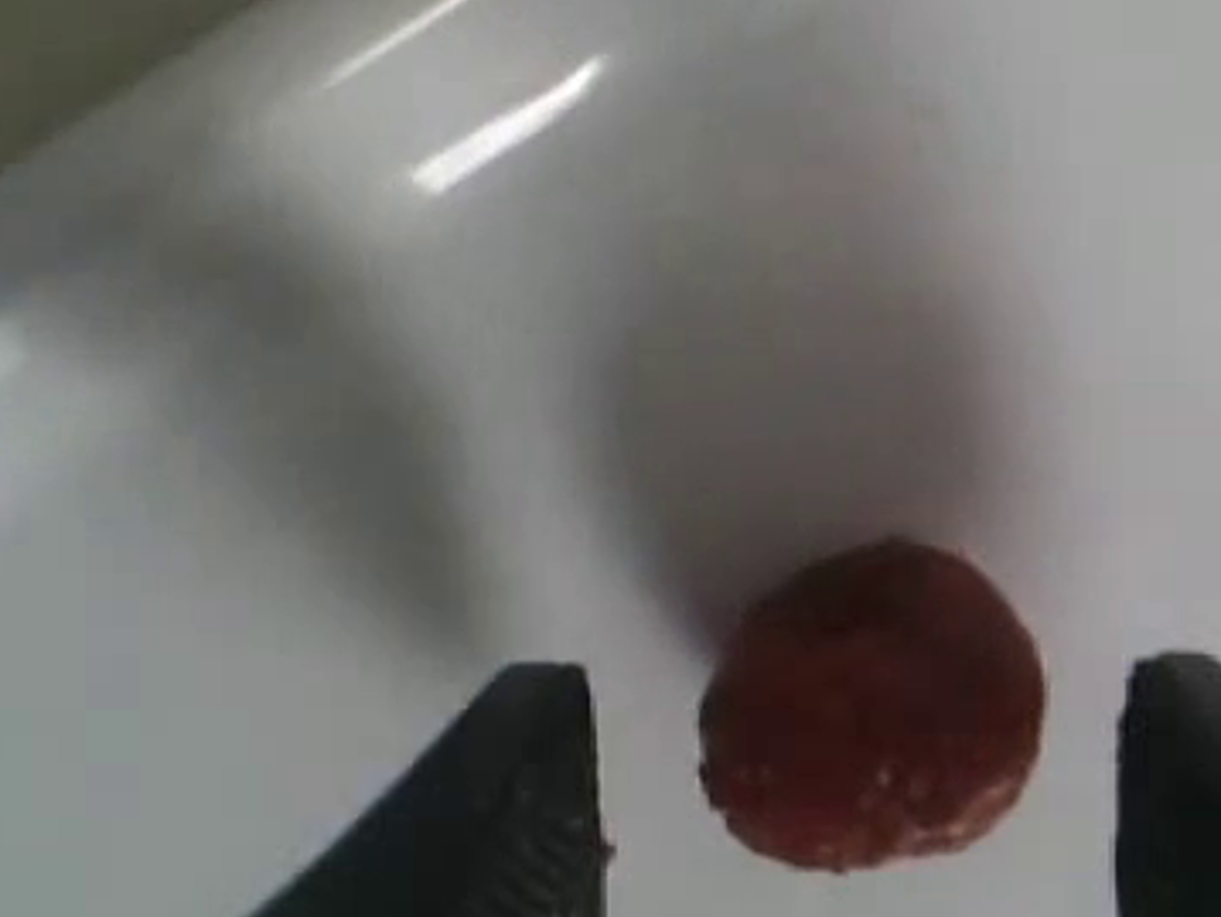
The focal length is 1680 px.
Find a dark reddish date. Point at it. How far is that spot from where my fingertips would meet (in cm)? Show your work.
Where the fingertips would meet: at (867, 787), depth ~ 12.0 cm
Dark reddish date: at (874, 703), depth ~ 11.7 cm
Ahead = object depth - fingertip depth = 11.7 - 12.0 = -0.3 cm
Right of the fingertips ~ 0.0 cm
Down from the fingertips ~ -0.7 cm
Total distance = sqrt(ahead**2 + right**2 + down**2) = sqrt((-0.3)**2 + 0.0**2 + (-0.7)**2) = 0.8 cm
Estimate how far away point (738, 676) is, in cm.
12.3
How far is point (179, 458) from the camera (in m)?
0.126
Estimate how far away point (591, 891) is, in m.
0.115
